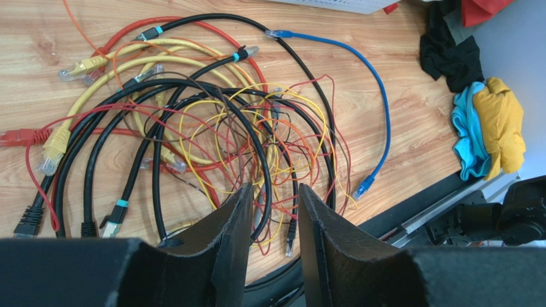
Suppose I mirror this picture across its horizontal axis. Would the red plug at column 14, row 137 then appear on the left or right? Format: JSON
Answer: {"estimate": "left"}
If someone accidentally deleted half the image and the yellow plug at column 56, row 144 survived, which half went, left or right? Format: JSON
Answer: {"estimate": "right"}
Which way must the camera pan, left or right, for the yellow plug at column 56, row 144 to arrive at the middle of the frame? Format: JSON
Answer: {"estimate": "left"}
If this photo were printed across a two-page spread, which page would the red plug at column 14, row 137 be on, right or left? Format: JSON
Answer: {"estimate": "left"}
